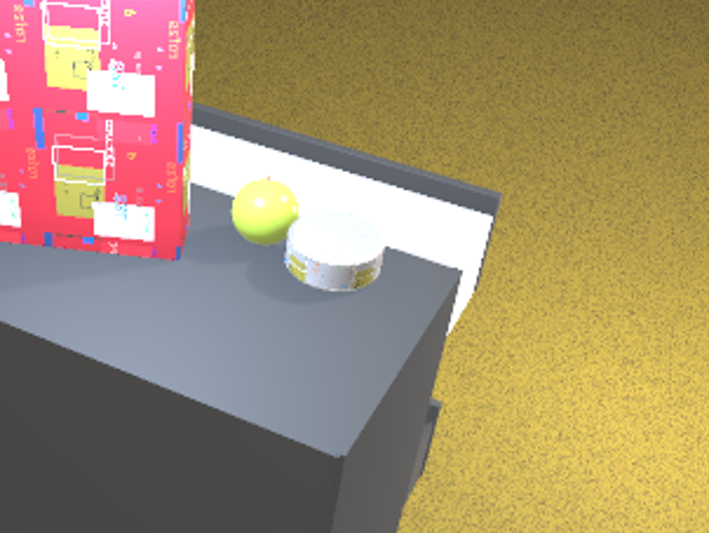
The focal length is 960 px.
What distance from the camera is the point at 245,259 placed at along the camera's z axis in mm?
858

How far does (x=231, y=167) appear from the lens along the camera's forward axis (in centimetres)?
113.2

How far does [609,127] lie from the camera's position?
2.52 meters

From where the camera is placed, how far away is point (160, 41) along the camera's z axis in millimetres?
733

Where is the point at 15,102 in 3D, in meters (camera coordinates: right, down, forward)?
(-0.271, -0.131, 0.759)

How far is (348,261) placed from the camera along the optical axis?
816mm

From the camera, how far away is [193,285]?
2.675 feet

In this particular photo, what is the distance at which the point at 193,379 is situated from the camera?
0.71m

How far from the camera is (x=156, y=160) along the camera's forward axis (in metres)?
0.79

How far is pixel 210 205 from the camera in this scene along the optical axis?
3.040 feet
